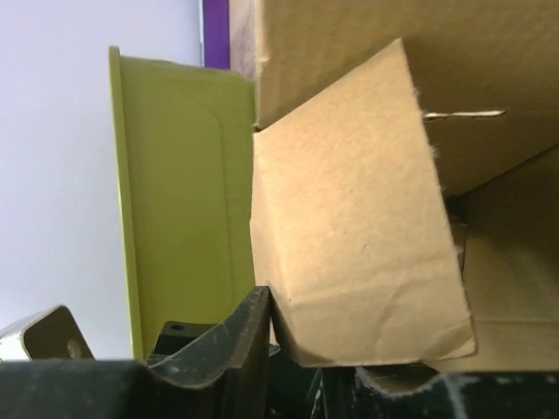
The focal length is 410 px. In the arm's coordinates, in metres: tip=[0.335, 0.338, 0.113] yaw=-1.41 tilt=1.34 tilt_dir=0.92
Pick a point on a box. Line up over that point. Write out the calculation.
Box: pixel (354, 253)
Where the gripper would land: (503, 279)
Error right in the picture ≈ 0.056 m (measured parallel to the ground, though from here the point appears left of the landing spot)
Error up in the picture ≈ 0.021 m
Picture right, in the arm's axes = (cos(yaw), sin(yaw)) = (cos(-1.41), sin(-1.41)) = (0.160, -0.987)
Picture up, in the arm's axes = (-sin(yaw), cos(yaw)) = (0.987, 0.160)
Move = error right · picture right + error up · picture up = 0.056 · (0.160, -0.987) + 0.021 · (0.987, 0.160) = (0.030, -0.052) m
New position = tip + move = (0.335, 0.338) + (0.030, -0.052) = (0.365, 0.286) m
Length of the move = √(0.030² + (-0.052)²) = 0.060 m
Lined up before moving (within 0.02 m)? 0.060 ≥ 0.02, so no
